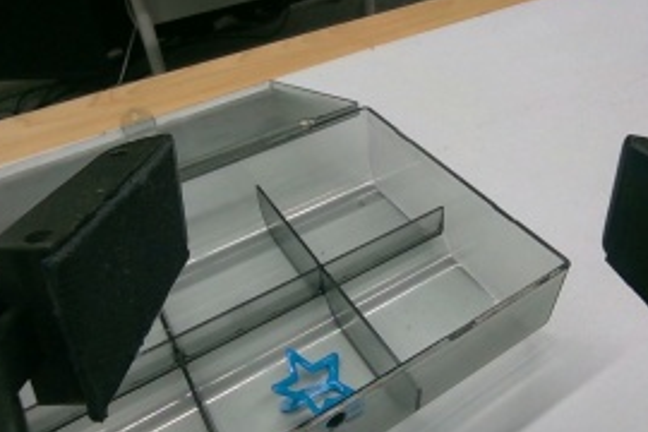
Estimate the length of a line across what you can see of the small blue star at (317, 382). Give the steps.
Physical span ≈ 2.4 cm
Opposite edges: (282, 379), (349, 386)
Apparent span = √((349 − 282)² + (386 − 379)²) = 67 px
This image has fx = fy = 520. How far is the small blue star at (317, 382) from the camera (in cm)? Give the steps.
Distance from the camera = focal length × physical span / apparent span = 520 × 2.4 / 67 = 18.6 cm
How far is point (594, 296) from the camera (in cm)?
21.5
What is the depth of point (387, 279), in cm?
22.1
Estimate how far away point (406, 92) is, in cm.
35.4
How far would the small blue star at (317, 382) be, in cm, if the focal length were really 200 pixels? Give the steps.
Distance from the camera = focal length × physical span / apparent span = 200 × 2.4 / 67 = 7.2 cm
